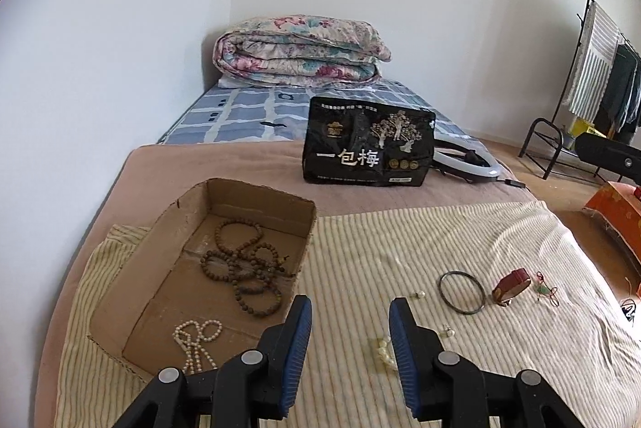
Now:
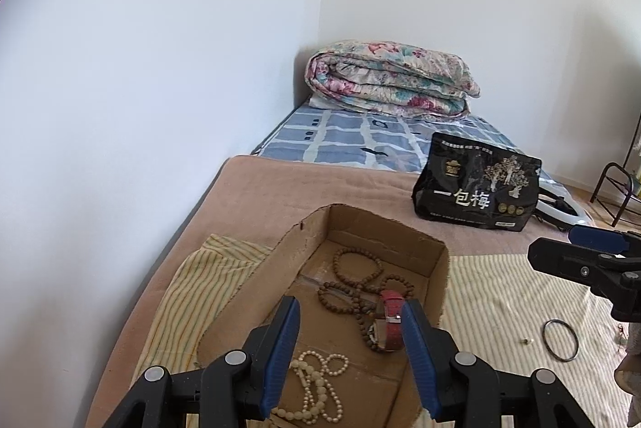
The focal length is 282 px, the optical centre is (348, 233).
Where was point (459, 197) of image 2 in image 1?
[344, 157]
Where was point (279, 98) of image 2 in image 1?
[187, 83]
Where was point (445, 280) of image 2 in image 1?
[308, 237]
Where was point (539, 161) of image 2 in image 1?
[433, 114]
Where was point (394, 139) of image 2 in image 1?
[296, 110]
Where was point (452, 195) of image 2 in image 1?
[337, 156]
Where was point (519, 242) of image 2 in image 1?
[418, 196]
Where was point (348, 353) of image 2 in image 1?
[224, 318]
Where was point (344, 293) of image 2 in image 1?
[223, 262]
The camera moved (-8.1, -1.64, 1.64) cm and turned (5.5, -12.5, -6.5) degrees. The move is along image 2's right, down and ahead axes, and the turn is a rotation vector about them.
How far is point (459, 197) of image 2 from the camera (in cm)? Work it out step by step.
In image 1: (344, 157)
Lens distortion: too large to triangulate
Estimated depth ≈ 45.6 cm
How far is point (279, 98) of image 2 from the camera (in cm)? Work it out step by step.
In image 1: (187, 83)
Lens distortion: too large to triangulate
Estimated depth ≈ 87.0 cm
